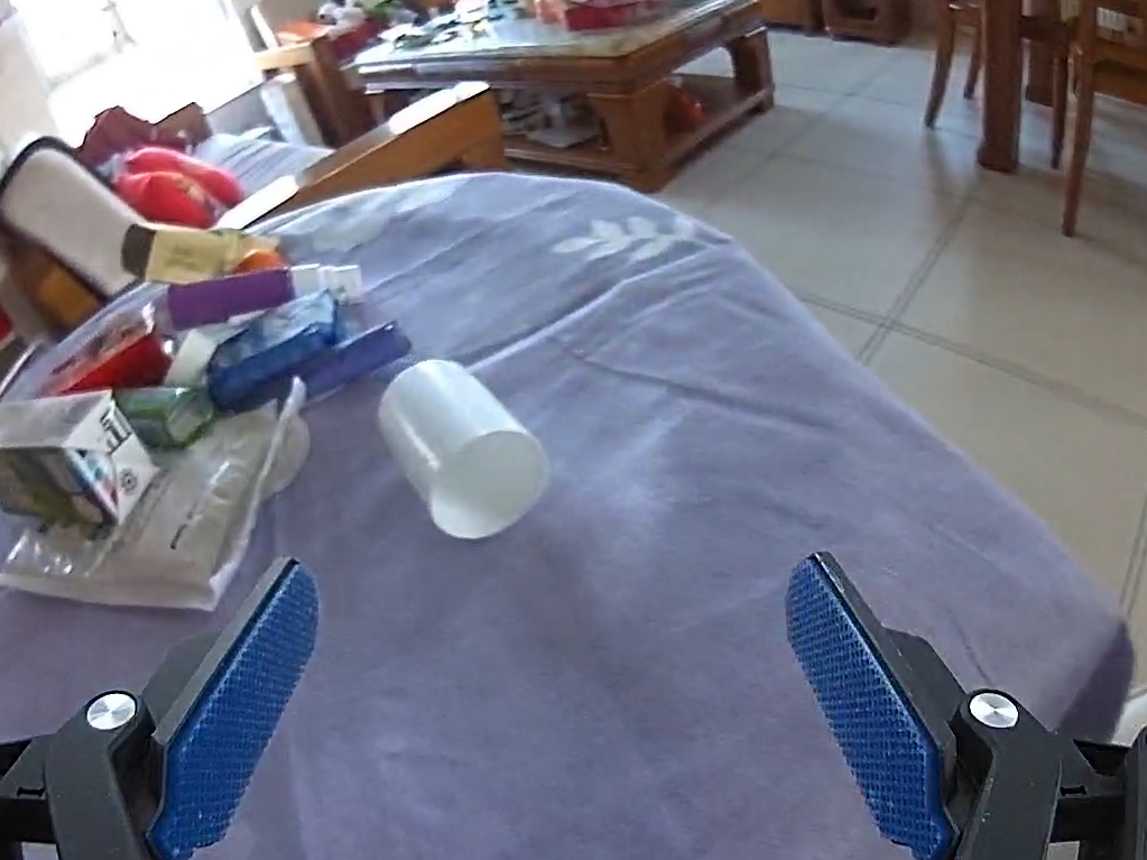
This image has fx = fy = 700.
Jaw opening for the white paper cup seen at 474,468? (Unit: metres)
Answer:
Approximately 0.038 m.
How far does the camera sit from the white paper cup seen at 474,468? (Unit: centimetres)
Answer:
Approximately 21.7 cm.
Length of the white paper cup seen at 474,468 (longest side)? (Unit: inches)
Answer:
Approximately 2.5 in.
